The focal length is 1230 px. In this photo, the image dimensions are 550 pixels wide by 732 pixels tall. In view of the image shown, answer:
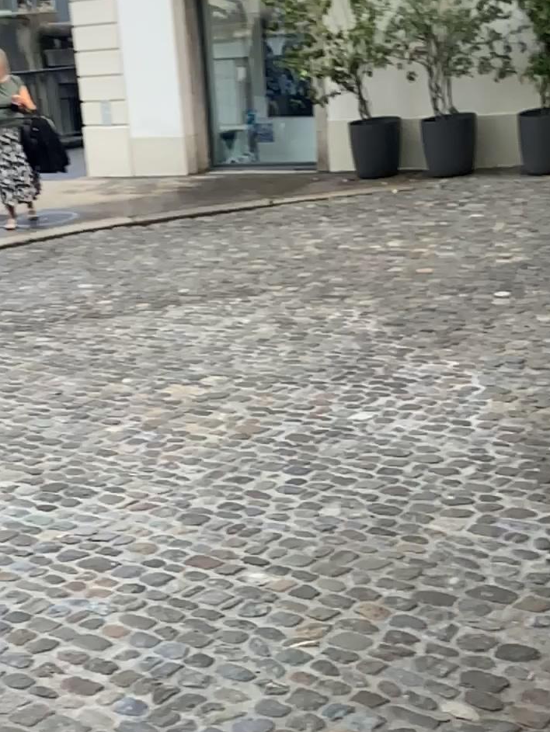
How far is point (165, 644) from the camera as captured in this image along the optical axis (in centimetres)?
329

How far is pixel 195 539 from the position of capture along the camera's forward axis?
4013 mm

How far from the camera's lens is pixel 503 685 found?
2906 mm

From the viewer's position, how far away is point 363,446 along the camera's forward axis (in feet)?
15.7

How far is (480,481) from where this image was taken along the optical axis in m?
4.31

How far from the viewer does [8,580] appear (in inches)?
151

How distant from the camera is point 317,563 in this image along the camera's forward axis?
147 inches
